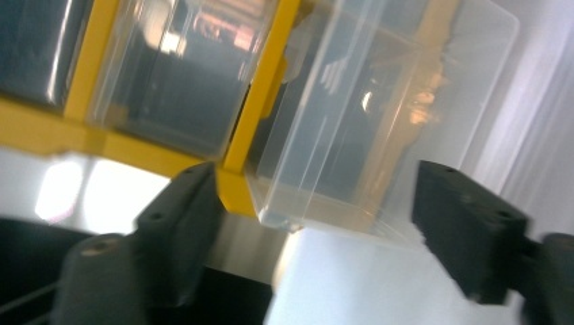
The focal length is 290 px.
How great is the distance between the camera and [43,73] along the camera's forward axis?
16.6 cm

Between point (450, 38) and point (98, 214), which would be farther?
point (98, 214)

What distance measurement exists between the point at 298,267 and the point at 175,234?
0.928ft

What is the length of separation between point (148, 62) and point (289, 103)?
88 mm

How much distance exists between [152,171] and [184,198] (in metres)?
0.117

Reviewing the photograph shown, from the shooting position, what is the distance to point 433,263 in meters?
0.157

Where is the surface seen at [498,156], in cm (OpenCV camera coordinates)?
(10.2, -0.3, 14.1)

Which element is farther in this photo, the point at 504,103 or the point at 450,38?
the point at 450,38

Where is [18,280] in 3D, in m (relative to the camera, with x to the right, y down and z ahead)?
(-0.825, 0.363, 0.896)

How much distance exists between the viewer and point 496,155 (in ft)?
0.467

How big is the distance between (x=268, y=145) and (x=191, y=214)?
0.386 feet

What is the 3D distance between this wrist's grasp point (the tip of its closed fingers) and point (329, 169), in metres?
0.097

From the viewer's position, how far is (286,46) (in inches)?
7.23

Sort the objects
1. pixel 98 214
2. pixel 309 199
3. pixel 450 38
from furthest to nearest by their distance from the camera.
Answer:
pixel 98 214, pixel 450 38, pixel 309 199

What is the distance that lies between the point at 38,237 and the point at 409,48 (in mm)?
1210

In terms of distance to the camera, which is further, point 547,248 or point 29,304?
point 29,304

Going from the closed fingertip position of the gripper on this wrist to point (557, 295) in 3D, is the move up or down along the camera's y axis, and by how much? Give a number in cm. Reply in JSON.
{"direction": "down", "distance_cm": 1.8}

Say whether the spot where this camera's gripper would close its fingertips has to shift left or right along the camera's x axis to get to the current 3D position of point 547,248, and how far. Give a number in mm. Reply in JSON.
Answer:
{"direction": "right", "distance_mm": 47}

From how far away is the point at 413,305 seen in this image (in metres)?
0.161

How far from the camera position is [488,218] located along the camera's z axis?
6.8cm

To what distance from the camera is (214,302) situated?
975 millimetres

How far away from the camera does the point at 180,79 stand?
7.17 inches

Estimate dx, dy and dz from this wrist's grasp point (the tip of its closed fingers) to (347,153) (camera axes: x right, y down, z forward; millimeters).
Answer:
(33, -14, 94)

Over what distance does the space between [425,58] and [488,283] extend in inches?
6.41

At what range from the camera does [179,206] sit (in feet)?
0.237

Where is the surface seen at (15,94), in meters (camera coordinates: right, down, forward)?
(-0.153, -0.039, 0.165)

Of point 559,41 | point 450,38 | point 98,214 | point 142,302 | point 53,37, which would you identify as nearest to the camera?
point 142,302
